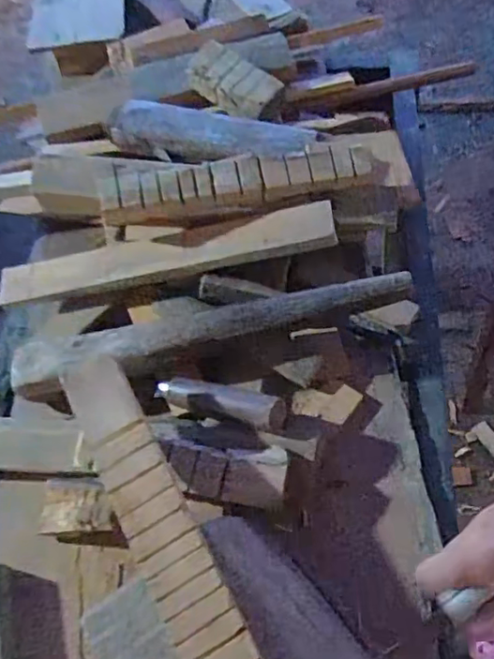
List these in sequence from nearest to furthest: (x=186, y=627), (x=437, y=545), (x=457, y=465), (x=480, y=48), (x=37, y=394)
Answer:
(x=186, y=627), (x=437, y=545), (x=37, y=394), (x=457, y=465), (x=480, y=48)

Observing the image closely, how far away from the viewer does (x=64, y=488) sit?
22.98 inches

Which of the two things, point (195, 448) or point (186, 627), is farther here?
point (195, 448)

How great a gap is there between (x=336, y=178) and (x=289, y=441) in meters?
0.293

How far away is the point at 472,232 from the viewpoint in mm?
1502

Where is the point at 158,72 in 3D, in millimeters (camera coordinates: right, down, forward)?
(-111, -340, 801)

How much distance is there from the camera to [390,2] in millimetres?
2172

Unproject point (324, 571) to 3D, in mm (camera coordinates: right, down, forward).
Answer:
(71, 215, 504)

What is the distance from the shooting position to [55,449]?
0.596m

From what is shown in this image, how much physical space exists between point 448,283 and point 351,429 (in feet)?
3.184

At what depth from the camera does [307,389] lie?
23.89 inches

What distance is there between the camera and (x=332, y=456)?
563 mm

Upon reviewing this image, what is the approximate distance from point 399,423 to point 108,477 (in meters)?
0.282

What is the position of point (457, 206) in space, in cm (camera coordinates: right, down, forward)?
(59.3, -34.3, 155.1)

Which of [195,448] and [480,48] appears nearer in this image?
[195,448]

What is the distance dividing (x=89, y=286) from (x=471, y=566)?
0.495m

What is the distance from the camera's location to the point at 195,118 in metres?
0.700

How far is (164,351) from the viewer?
606 mm

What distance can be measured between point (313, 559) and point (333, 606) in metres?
0.044

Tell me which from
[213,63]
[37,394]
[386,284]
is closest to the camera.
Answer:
[386,284]

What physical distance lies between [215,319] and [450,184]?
1251mm

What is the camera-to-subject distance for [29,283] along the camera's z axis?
68.3cm

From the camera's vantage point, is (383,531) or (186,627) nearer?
(186,627)
